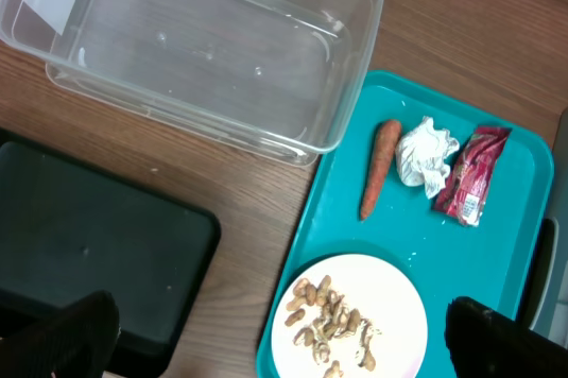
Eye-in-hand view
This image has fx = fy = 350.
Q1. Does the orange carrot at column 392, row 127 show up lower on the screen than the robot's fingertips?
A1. no

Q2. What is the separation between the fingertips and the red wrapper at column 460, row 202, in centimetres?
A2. about 39.4 centimetres

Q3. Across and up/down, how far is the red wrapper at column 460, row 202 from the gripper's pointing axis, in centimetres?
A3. right by 21.8 centimetres, down by 13.0 centimetres

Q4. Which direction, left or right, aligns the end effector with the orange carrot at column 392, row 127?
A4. right

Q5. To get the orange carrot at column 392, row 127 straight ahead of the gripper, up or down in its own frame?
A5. down

